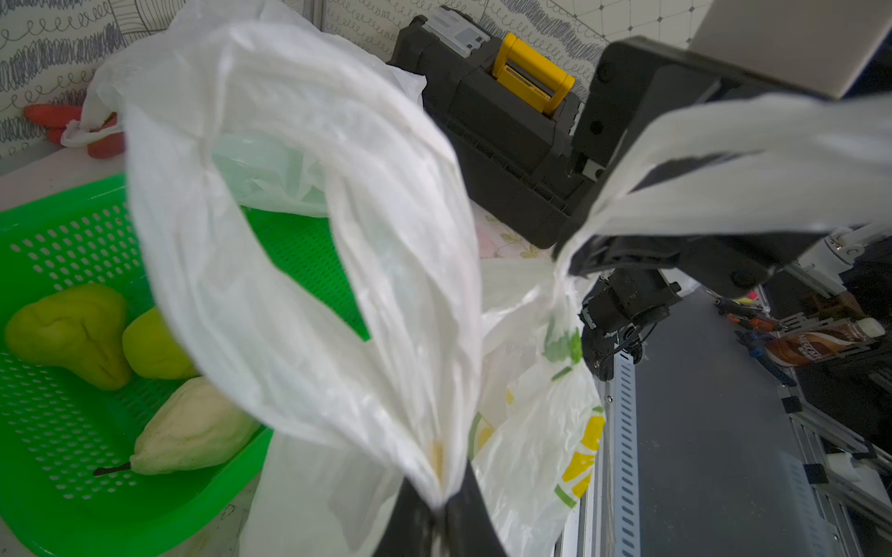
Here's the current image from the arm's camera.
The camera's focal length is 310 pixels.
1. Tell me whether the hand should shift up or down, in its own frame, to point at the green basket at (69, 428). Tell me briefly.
Move down.
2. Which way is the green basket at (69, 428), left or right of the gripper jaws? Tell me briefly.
The green basket? left.
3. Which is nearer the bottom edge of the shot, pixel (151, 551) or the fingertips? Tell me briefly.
Pixel (151, 551) is closer to the bottom edge than the fingertips.
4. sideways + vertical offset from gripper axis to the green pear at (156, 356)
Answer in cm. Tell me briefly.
The gripper should go 23.1 cm left and 8.6 cm down.
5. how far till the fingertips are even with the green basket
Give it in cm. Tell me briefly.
About 9.8 cm along the axis.
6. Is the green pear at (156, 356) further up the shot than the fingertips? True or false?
True.
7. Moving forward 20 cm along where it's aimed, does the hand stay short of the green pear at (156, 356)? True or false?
False
